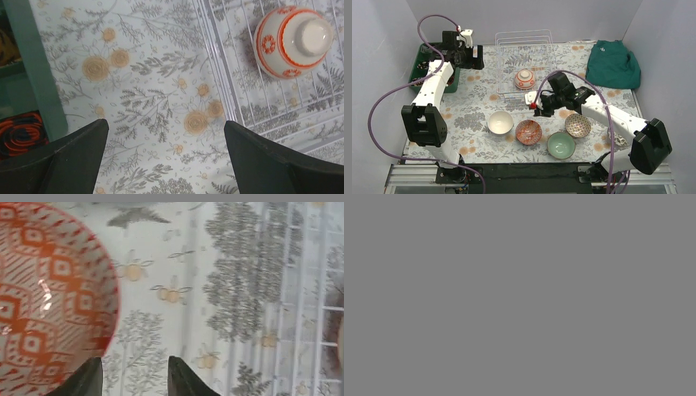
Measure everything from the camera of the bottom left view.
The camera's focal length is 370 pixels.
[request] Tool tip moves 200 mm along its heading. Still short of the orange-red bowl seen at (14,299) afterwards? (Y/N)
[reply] N
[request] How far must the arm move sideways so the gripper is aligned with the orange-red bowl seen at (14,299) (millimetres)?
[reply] 85 to the left
